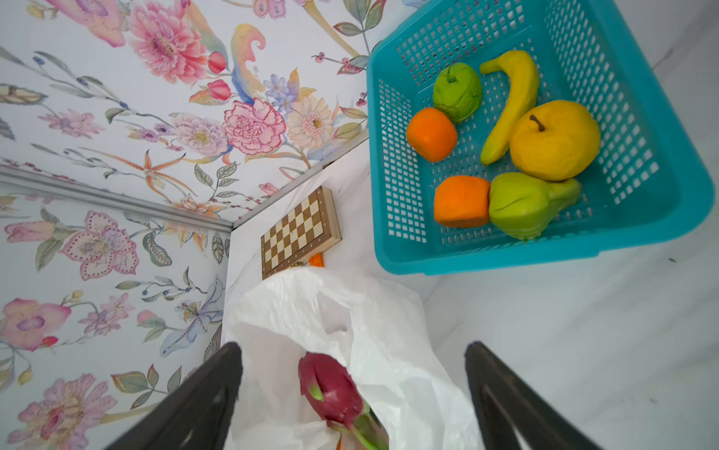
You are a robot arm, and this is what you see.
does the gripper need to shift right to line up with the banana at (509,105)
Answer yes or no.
Yes
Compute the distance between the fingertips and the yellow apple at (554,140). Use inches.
11.1 inches
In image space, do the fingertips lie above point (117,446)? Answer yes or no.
Yes
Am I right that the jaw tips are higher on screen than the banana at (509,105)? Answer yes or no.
No
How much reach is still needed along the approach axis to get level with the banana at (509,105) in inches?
11.0 inches
